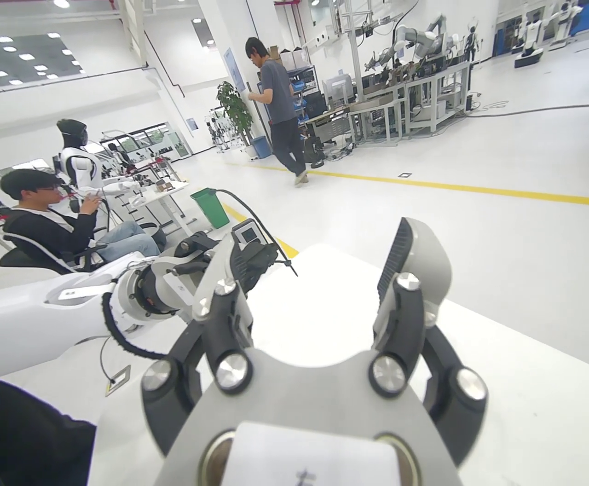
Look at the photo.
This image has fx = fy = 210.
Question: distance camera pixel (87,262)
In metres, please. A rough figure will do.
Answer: The depth is 1.51 m.

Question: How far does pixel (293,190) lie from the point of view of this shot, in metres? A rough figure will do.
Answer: I'd estimate 3.01 m.

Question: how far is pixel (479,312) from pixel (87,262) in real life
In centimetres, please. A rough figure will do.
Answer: Around 251 cm.

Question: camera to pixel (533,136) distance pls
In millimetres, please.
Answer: I'd estimate 2237 mm.

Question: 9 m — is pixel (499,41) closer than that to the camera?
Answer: Yes

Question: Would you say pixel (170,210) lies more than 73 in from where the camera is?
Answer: Yes

